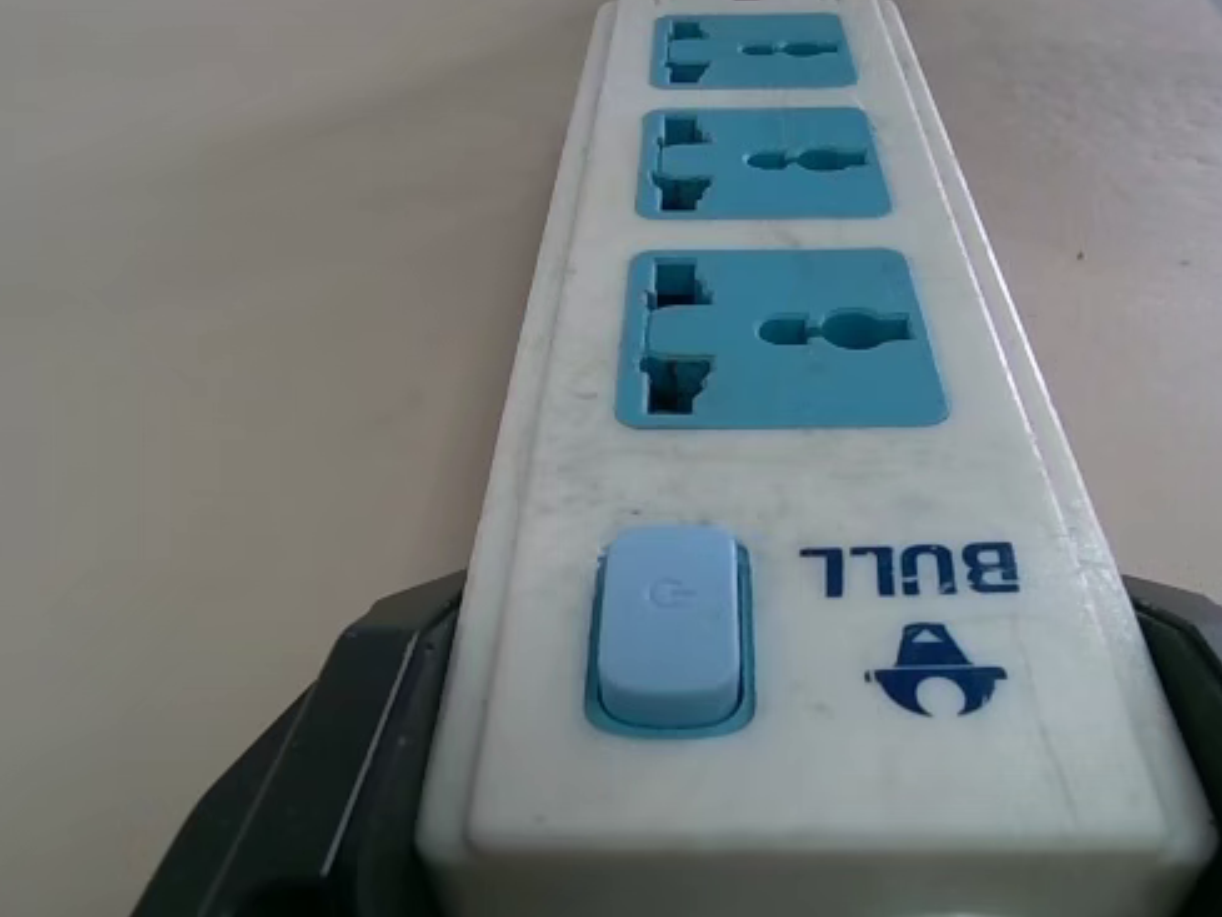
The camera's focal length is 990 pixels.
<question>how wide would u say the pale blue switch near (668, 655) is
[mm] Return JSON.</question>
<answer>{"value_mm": 11}</answer>
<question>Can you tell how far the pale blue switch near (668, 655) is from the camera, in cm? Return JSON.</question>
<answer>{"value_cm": 7.5}</answer>
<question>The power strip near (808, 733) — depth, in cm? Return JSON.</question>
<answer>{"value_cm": 7.4}</answer>
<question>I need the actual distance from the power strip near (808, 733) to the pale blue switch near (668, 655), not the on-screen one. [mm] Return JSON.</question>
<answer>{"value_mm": 12}</answer>
